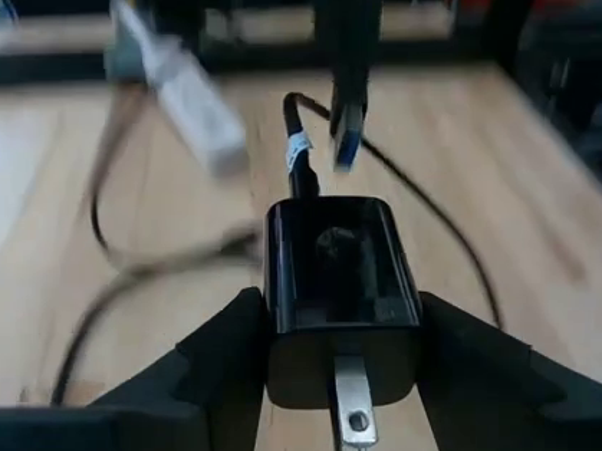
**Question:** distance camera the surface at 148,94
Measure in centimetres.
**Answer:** 49.9

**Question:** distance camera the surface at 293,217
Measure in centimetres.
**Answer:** 10.7

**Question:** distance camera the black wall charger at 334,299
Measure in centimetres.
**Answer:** 9.2

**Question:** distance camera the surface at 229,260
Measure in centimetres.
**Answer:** 33.3

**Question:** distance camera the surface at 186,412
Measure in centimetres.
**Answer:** 5.5

